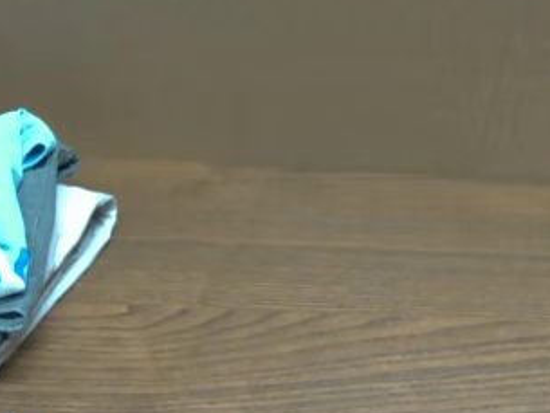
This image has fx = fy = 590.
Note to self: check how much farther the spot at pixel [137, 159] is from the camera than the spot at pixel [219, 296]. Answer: Roughly 0.203 m
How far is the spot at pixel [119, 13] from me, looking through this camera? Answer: Roughly 0.547 m
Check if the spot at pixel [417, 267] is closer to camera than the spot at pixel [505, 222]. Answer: Yep
